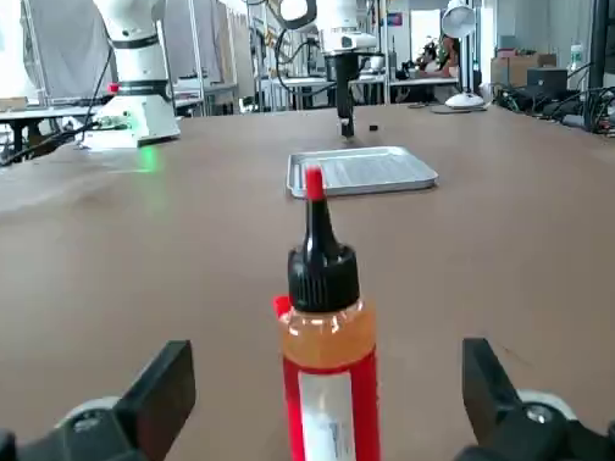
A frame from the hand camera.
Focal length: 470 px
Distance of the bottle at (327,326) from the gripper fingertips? 1.4 cm away.
